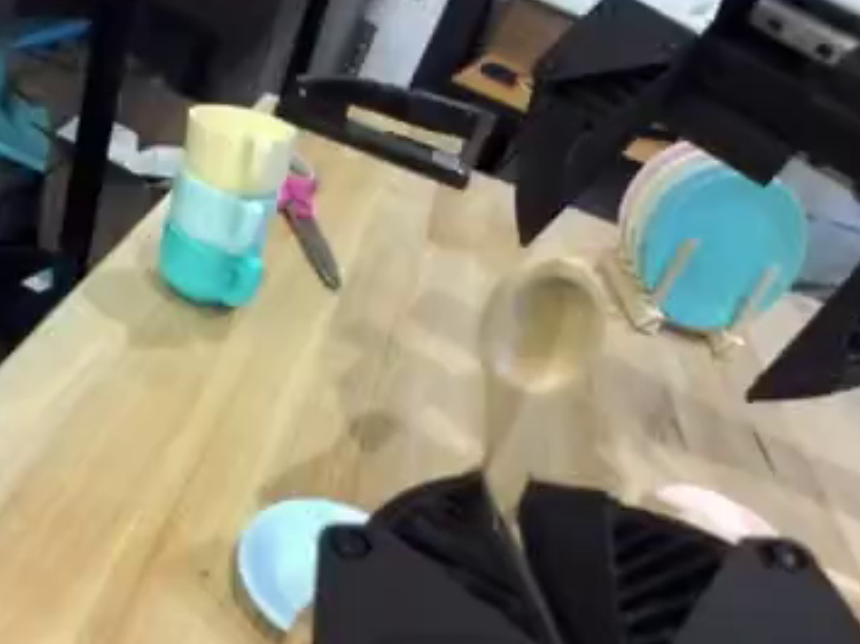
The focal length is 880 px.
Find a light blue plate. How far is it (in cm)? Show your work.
Location: (747, 219)
Opposite edges: (692, 178), (745, 298)
Size in pixels = √((745 − 692)² + (298 − 178)²) = 131 px
Physical size ≈ 9.9 cm
Depth = focal length × physical size ÷ size in pixels = 880 × 9.9 ÷ 131 = 66.5 cm
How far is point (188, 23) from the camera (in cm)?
221.9
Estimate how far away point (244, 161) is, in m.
0.436
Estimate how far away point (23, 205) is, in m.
1.860
